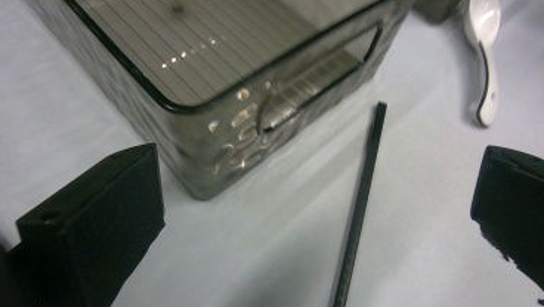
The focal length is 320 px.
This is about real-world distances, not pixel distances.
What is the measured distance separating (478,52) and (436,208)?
0.446 feet

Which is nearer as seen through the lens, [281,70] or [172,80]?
[281,70]

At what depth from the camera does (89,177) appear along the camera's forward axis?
71 millimetres

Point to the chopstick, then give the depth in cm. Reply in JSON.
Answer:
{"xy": [357, 219], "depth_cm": 16.7}

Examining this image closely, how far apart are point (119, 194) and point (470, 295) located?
0.168 meters

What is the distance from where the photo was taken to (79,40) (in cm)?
15.0

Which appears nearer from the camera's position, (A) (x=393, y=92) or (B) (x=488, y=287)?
(B) (x=488, y=287)

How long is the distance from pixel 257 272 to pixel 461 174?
0.442ft

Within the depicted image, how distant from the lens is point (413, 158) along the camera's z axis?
0.628ft

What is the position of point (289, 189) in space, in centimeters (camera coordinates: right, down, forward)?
(0.9, 1.9, 17.2)

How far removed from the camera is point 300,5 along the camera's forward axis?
0.779 feet

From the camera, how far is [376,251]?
6.32 inches

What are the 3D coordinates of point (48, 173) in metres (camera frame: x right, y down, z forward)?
(-0.110, 0.010, 0.163)

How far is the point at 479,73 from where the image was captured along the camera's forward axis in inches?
9.33

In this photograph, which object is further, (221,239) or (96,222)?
(221,239)

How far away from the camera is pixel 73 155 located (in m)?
0.169

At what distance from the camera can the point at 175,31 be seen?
0.220 meters

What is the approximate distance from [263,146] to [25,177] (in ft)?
0.382
